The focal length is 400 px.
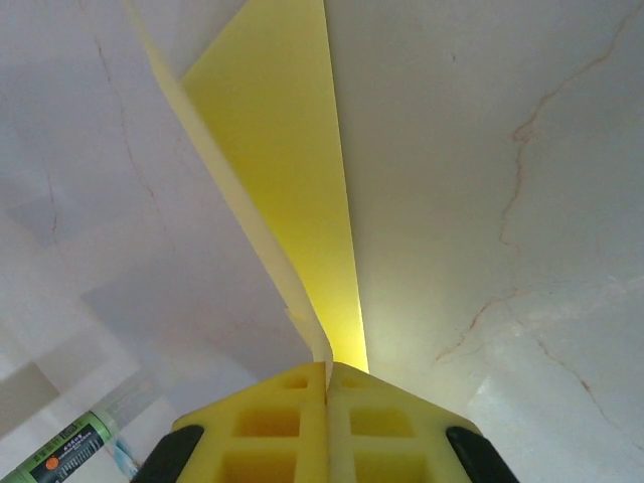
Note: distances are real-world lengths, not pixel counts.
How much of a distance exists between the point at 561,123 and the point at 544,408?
9.0cm

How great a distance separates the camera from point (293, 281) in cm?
16.3

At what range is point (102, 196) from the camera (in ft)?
0.731

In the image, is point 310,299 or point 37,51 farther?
point 37,51

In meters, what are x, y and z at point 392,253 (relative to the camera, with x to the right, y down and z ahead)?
(0.024, 0.004, 0.129)

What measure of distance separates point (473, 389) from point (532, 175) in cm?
8.0

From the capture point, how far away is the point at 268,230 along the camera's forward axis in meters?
0.157

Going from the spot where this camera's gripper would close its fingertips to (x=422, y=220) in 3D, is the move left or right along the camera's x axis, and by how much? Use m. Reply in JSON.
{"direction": "right", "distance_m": 0.029}

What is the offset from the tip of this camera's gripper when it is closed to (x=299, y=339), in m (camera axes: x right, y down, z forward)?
(-0.011, 0.011, 0.087)

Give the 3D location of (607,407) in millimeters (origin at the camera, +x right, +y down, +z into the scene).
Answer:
(83, 48, 113)

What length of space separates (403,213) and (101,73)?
5.74 inches

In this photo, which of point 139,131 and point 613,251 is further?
point 139,131

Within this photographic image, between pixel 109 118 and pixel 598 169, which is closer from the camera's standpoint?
pixel 598 169

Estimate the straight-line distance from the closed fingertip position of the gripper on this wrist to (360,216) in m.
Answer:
0.056

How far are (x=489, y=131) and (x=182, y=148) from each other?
0.393 feet

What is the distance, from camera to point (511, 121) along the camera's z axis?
93mm

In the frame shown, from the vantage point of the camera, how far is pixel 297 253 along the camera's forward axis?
15.3 cm

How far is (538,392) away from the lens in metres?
0.123

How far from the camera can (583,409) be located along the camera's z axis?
11.8 centimetres

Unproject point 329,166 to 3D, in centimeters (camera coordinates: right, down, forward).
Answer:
(0.3, -2.4, 12.7)

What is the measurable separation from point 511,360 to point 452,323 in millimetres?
21

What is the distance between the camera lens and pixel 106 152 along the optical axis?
198 millimetres

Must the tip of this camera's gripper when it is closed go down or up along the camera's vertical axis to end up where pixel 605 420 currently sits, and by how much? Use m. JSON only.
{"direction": "down", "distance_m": 0.019}

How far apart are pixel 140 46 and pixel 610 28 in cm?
14.9

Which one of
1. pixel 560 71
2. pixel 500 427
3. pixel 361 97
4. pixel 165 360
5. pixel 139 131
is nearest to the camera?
pixel 560 71

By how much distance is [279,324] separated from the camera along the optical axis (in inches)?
7.25

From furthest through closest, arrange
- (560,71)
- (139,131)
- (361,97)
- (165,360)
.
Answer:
(165,360) > (139,131) > (361,97) > (560,71)
